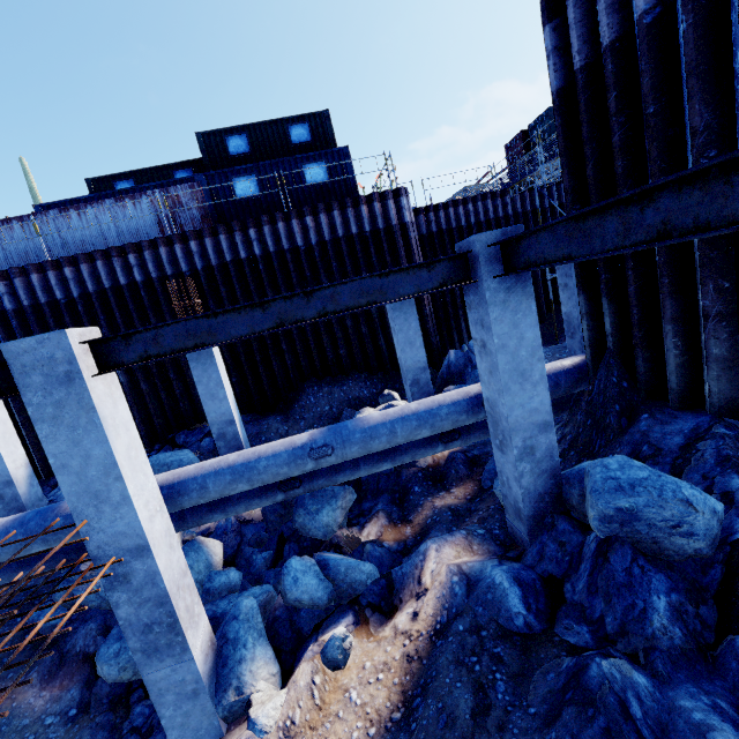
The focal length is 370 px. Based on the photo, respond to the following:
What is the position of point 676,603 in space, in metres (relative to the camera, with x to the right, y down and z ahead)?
(2.69, 2.05, 3.24)

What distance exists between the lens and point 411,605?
5.09 m

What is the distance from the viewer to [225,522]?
7895mm

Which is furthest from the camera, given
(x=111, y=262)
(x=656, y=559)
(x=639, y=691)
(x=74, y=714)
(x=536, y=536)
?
(x=111, y=262)

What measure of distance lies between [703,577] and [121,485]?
572 centimetres

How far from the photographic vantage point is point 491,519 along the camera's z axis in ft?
20.5

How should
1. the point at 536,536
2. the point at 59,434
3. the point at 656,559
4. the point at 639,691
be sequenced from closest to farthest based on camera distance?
the point at 639,691
the point at 656,559
the point at 59,434
the point at 536,536

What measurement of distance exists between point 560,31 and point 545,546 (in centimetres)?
721

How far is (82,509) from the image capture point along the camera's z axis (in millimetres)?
3936

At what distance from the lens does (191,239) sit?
40.9ft

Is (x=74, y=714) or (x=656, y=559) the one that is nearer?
(x=656, y=559)

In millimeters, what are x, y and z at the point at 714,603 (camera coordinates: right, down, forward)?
(2928, 1986, 3139)

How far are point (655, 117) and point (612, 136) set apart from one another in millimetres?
602

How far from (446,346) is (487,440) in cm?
1010

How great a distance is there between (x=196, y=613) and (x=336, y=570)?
1974 millimetres

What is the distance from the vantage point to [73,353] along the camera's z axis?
3705 mm

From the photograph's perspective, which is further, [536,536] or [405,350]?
[405,350]

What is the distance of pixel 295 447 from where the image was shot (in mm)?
6336

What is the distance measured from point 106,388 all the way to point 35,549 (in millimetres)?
3961

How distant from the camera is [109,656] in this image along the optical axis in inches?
211

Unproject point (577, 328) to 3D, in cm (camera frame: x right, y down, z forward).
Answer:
(576, -113, 1020)

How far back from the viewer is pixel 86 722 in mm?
5207
